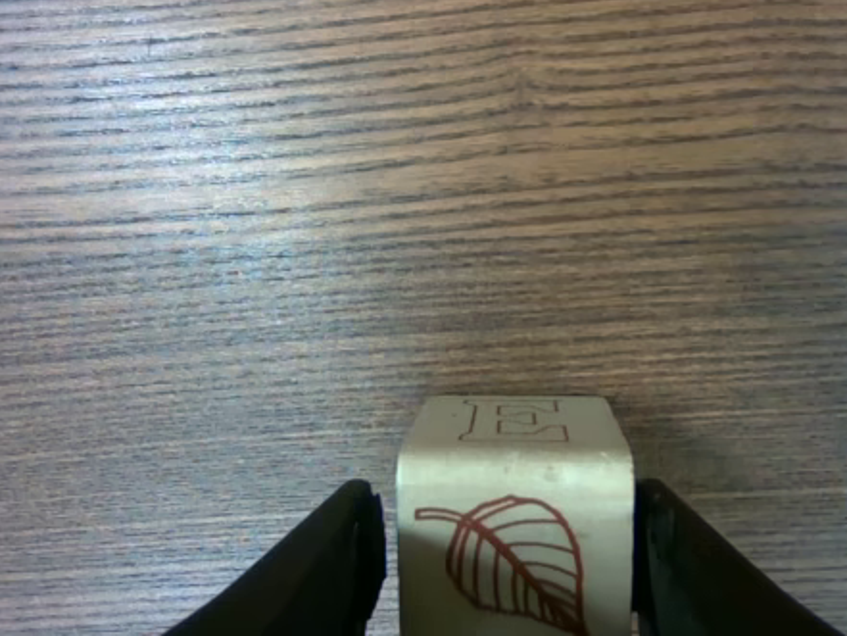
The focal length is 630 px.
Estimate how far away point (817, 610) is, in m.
0.11
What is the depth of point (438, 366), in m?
0.11
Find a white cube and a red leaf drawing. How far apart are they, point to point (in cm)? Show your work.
White cube: at (513, 465), depth ≈ 7.9 cm
Red leaf drawing: at (513, 548), depth ≈ 7.8 cm
Gap in the image plane ≈ 1.0 cm
Depth gap = 7.9 − 7.8 = 0.1 cm
Straight-line distance = √(gap in the image plane² + depth gap²) = √(1.0² + 0.1²) = 1.0 cm
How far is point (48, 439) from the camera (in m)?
0.11
